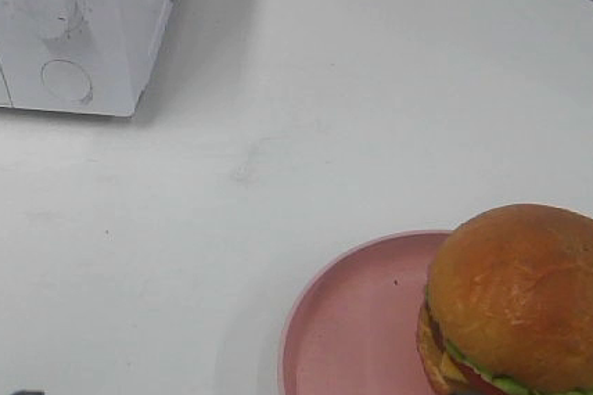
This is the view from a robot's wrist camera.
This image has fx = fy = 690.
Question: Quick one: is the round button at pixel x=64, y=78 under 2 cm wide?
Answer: No.

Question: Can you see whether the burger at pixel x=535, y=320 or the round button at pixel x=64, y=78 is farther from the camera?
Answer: The round button.

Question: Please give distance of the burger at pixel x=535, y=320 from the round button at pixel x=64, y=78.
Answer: Around 35.6 cm.

